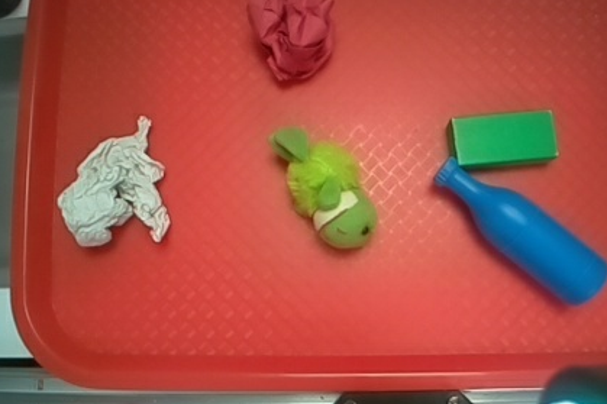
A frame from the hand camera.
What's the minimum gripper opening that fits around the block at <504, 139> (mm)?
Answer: 31
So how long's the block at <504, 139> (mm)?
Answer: 60
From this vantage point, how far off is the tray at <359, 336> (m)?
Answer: 0.282
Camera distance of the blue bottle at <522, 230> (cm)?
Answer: 25.9
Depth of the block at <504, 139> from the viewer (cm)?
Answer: 27.2
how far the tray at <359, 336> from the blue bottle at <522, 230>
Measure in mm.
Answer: 110
